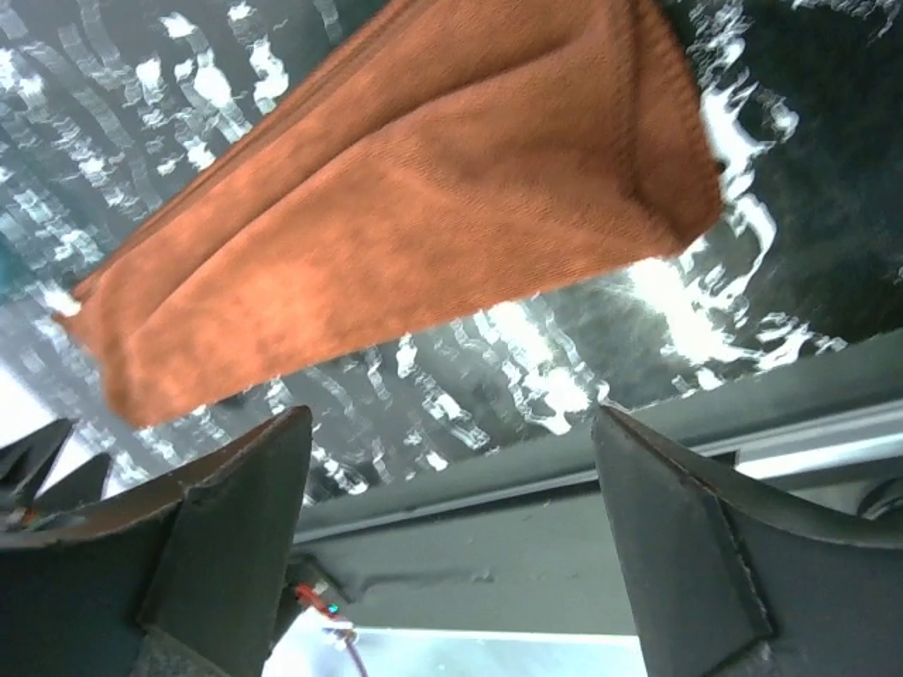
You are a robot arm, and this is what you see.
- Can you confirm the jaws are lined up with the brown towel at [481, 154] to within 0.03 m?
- yes
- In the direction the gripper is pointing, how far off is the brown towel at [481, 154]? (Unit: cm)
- 12.7 cm ahead.
